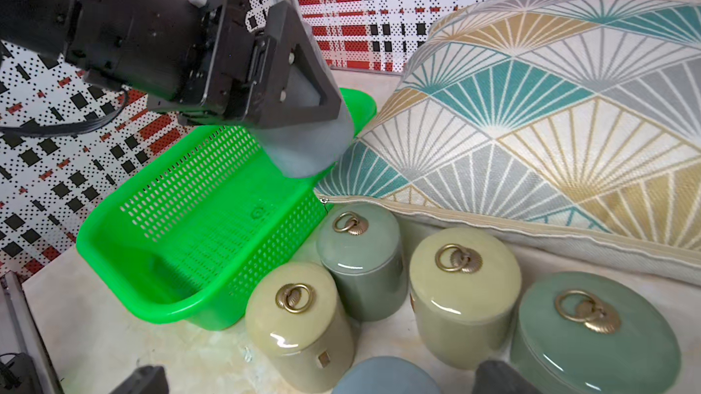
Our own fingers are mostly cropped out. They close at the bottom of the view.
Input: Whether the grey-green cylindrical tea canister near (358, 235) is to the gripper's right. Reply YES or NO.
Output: YES
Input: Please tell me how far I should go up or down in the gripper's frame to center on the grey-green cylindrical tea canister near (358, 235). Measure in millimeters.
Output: 73 millimeters down
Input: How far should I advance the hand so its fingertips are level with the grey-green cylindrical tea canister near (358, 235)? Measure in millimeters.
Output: Approximately 194 millimeters
